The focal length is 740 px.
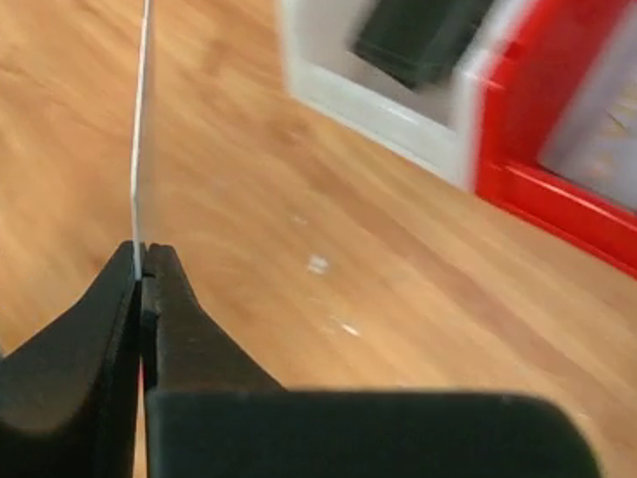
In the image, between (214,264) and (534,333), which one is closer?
(534,333)

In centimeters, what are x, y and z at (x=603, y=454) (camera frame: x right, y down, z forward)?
(11.6, 8.9, 34.6)

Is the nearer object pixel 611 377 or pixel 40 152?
pixel 611 377

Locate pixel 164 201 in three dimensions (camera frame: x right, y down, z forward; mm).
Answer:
(-104, -26, 494)

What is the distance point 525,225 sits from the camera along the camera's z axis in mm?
377

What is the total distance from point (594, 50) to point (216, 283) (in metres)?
0.242

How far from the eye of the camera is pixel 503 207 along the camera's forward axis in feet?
1.157

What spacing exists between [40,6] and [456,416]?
0.660m

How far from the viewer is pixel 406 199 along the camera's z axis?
1.340ft

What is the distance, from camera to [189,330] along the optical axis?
0.098 m

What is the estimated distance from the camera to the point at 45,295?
21.03 inches

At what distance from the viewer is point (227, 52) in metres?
0.490

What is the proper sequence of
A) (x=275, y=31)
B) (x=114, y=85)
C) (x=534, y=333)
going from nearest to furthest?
1. (x=534, y=333)
2. (x=275, y=31)
3. (x=114, y=85)

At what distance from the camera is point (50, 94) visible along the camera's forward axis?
57.8 centimetres

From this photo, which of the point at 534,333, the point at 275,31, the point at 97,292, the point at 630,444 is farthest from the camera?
the point at 275,31

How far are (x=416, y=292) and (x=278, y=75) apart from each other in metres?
0.164

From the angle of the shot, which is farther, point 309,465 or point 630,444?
point 630,444

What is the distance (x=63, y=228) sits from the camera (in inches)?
21.26

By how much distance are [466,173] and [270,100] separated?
0.158 m

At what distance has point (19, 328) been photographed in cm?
54.2

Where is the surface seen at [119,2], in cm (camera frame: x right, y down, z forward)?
(-15.6, -18.6, 55.5)

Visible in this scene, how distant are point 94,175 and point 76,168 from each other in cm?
2.1

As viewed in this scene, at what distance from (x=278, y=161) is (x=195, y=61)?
0.357ft
